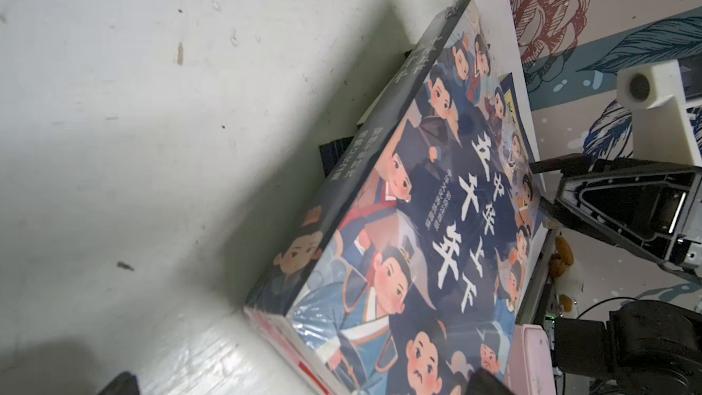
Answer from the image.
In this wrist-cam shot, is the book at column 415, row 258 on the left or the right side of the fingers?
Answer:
Right.
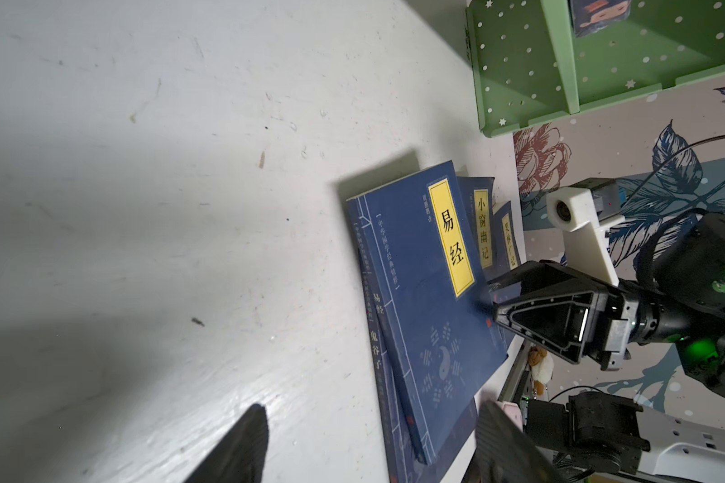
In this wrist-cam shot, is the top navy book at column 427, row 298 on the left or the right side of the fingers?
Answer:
Right.
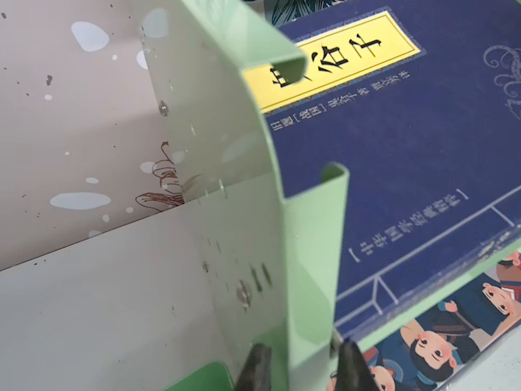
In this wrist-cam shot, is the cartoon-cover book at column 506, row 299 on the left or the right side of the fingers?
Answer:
Right.
